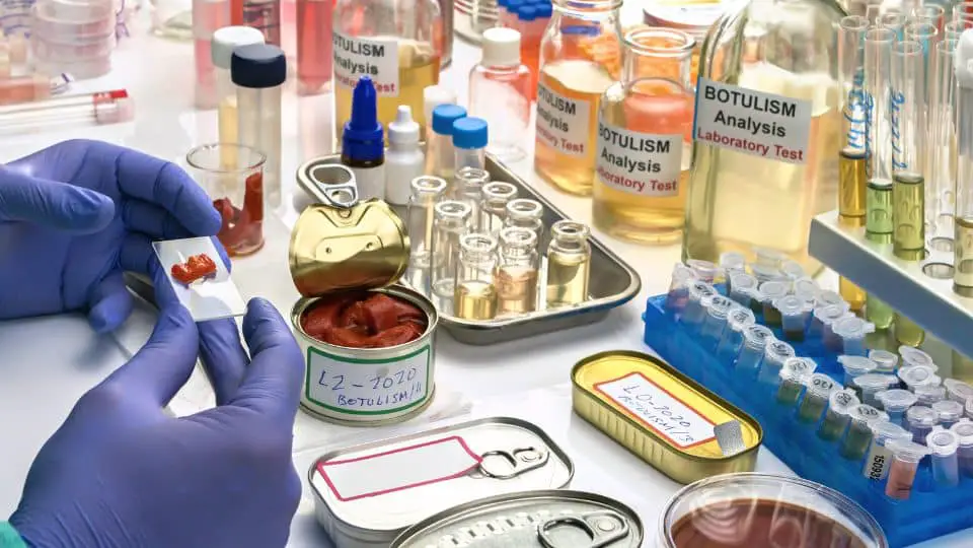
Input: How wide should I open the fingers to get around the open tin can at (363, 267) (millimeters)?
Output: 63 millimeters
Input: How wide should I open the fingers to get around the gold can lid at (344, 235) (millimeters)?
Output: 55 millimeters
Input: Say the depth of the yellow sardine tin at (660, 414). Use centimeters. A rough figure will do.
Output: 100 centimeters
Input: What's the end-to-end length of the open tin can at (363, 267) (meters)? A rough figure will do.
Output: 0.12 meters
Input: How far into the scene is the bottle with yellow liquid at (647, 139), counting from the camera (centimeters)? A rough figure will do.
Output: 115 centimeters
